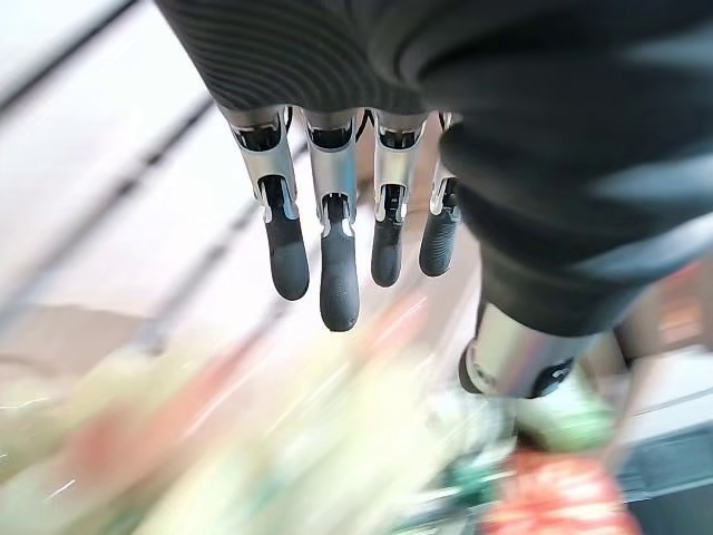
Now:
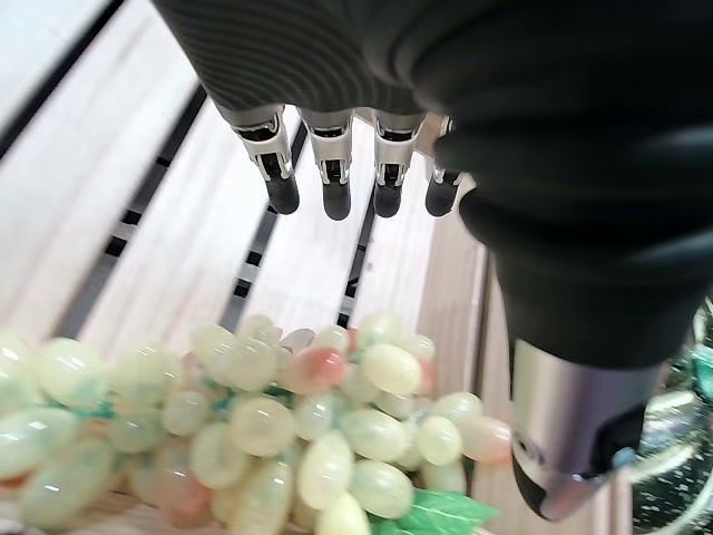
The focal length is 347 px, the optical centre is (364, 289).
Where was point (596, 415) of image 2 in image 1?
on the gripper
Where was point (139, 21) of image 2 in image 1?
[151, 33]
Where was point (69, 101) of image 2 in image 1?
[59, 104]
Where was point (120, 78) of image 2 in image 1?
[116, 91]
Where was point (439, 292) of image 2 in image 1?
[338, 345]
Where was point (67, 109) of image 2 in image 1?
[55, 112]
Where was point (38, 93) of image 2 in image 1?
[30, 88]
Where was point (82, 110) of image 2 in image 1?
[71, 116]
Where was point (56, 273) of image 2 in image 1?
[10, 269]
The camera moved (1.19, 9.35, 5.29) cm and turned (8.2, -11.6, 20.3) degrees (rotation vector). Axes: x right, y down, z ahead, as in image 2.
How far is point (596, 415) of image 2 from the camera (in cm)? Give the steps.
Match in image 1: it moves with the camera, so can't triangulate
Depth by eye ≈ 6.9 cm
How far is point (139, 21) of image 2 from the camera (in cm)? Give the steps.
Match in image 1: (151, 33)
Lens distortion: small
With the camera's turn undone = (151, 33) rotated by (-8.2, 11.6, -20.3) degrees = (195, 185)
Shift in y = 185 - 21 = 164 px
Pixels from centre = 185 - 289 = -104 px
Depth = (focal length · move down - pixels from centre · move ahead) / shift = (347 · 9.35 - (-104) · 5.29) / 164 = (3244.45 - (-550.16)) / 164 = 3794.61 / 164 = 23.1 cm
